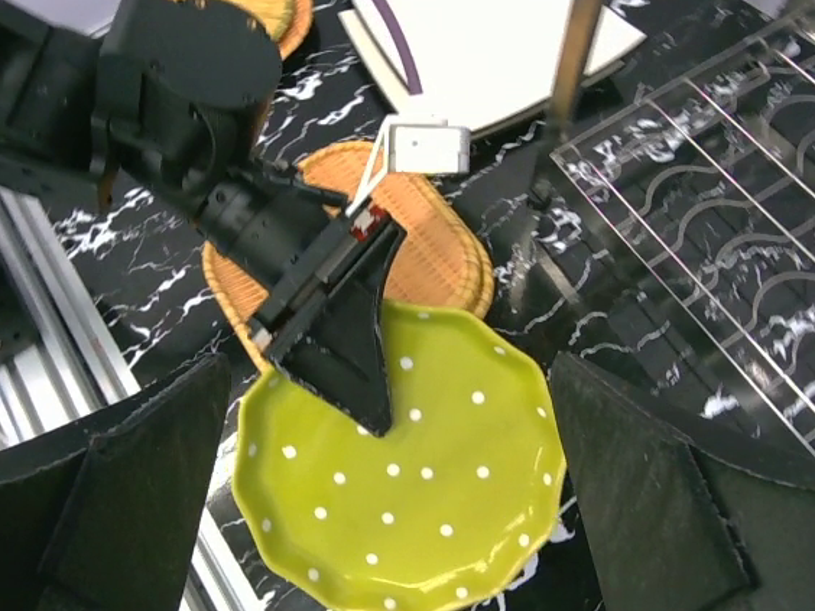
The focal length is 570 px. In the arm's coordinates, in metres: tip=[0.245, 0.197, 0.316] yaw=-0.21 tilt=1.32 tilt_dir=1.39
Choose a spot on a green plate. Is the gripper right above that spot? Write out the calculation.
Green plate: at (411, 525)
Going straight down, the gripper lands at: (430, 479)
Gap right in the picture ~ -0.013 m
Gap up in the picture ~ -0.025 m
Picture right, in the arm's axes = (cos(yaw), sin(yaw)) = (cos(-0.21), sin(-0.21)) = (0.978, -0.208)
Picture up, in the arm's axes = (-sin(yaw), cos(yaw)) = (0.208, 0.978)
Move = gap right * picture right + gap up * picture up = -0.013 * (0.978, -0.208) + (-0.025) * (0.208, 0.978) = (-0.018, -0.022) m
Goal = tip + move = (0.245, 0.197) + (-0.018, -0.022) = (0.227, 0.175) m
Length of the move = sqrt((-0.018)**2 + (-0.022)**2) = 0.028 m
Lined up (within 0.02 m)? 0.028 >= 0.02, so no
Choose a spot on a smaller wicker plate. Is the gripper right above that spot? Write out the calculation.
Smaller wicker plate: at (442, 269)
Going straight down, the gripper lands at: (430, 479)
Gap right in the picture ~ 0.012 m
Gap up in the picture ~ 0.173 m
Picture right, in the arm's axes = (cos(yaw), sin(yaw)) = (cos(-0.21), sin(-0.21)) = (0.978, -0.208)
Picture up, in the arm's axes = (-sin(yaw), cos(yaw)) = (0.208, 0.978)
Move = gap right * picture right + gap up * picture up = 0.012 * (0.978, -0.208) + 0.173 * (0.208, 0.978) = (0.048, 0.167) m
Goal = tip + move = (0.245, 0.197) + (0.048, 0.167) = (0.293, 0.364) m
Length of the move = sqrt(0.048**2 + 0.167**2) = 0.174 m
Lined up (within 0.02 m)? 0.174 >= 0.02, so no
